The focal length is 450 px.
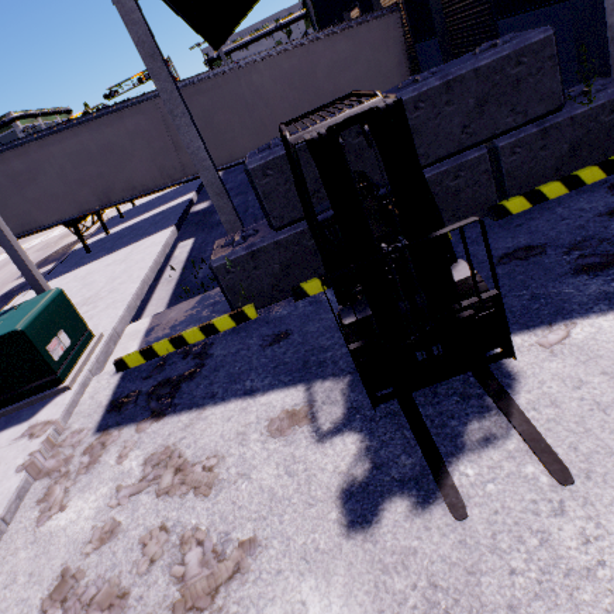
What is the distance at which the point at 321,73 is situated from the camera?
1337 cm

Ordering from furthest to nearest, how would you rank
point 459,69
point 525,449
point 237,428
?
point 459,69
point 237,428
point 525,449

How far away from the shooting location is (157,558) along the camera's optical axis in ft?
10.9

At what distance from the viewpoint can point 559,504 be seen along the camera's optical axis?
265cm

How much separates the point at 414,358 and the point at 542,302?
4.89 ft

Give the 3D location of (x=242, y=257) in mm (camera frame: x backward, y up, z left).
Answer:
(-6081, 691, 892)

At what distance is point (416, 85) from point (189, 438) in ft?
15.7

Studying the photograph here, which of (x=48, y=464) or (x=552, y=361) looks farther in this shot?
(x=48, y=464)

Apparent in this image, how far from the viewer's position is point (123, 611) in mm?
3054

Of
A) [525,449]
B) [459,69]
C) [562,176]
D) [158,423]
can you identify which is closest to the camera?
[525,449]

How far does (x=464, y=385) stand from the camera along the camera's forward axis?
3683mm

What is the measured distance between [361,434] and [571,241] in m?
3.11

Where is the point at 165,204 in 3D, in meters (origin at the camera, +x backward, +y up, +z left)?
(-17.77, 4.15, 5.77)

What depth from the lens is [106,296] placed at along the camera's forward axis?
9.45 m

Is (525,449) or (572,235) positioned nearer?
(525,449)

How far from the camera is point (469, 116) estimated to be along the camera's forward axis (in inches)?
220

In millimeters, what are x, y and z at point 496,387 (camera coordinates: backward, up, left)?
(-3410, -585, -1372)

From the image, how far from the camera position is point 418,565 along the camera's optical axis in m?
2.64

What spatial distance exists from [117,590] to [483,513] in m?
2.57

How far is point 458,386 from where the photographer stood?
3690mm

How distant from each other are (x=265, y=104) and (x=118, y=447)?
38.6 feet

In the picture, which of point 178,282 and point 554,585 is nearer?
point 554,585

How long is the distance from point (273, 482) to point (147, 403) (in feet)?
7.88
